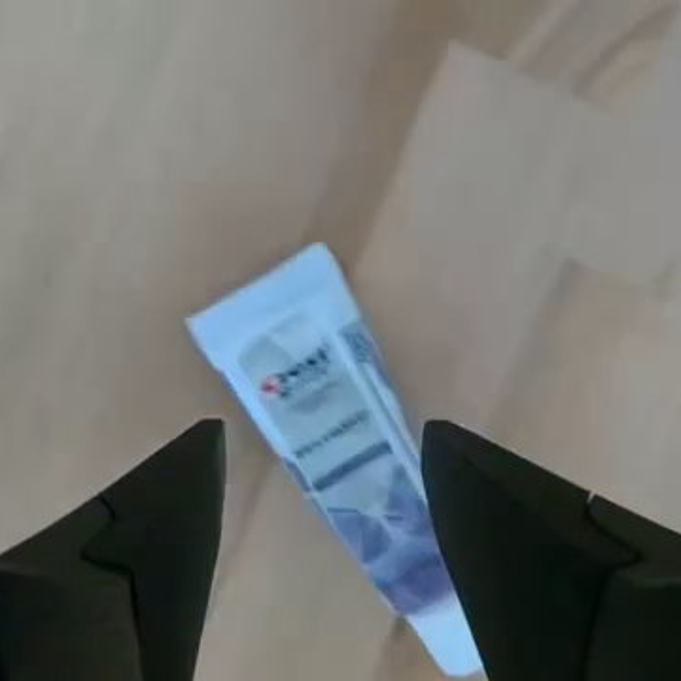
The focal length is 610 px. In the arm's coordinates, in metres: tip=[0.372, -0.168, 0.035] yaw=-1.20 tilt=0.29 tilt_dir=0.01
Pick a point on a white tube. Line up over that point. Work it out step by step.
White tube: at (335, 454)
Going straight down, the gripper lands at: (306, 424)
Gap right in the picture ≈ 0.007 m
Gap up in the picture ≈ -0.007 m
Picture right, in the arm's axes = (cos(yaw), sin(yaw)) = (cos(-1.20), sin(-1.20)) = (0.362, -0.932)
Picture up, in the arm's axes = (-sin(yaw), cos(yaw)) = (0.932, 0.362)
Move = gap right · picture right + gap up · picture up = 0.007 · (0.362, -0.932) + (-0.007) · (0.932, 0.362) = (-0.004, -0.009) m
Target = tip + move = (0.372, -0.168) + (-0.004, -0.009) = (0.368, -0.177) m
Distance to move = √((-0.004)² + (-0.009)²) = 0.010 m
Lined up already (within 0.02 m)? 0.010 < 0.02, so yes
